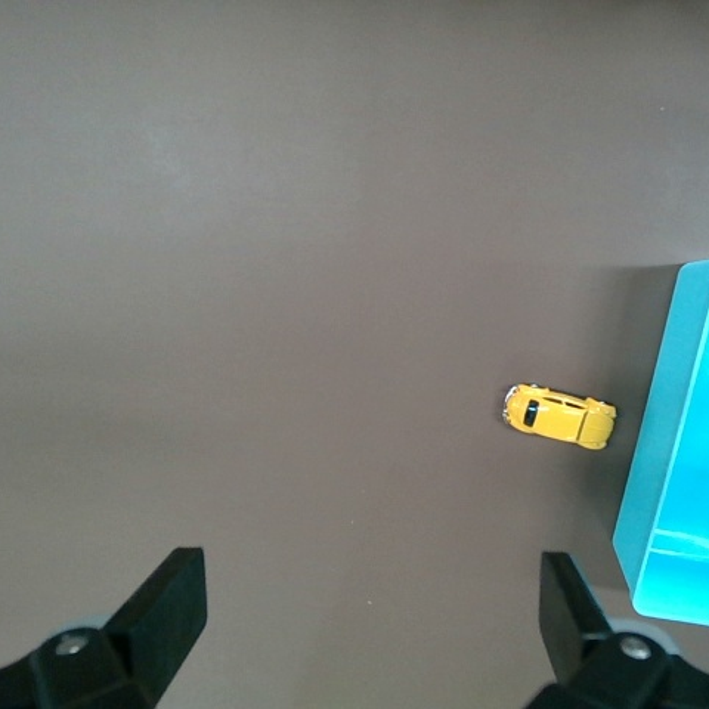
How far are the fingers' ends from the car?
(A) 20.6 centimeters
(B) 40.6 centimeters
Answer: (B) 40.6 centimeters
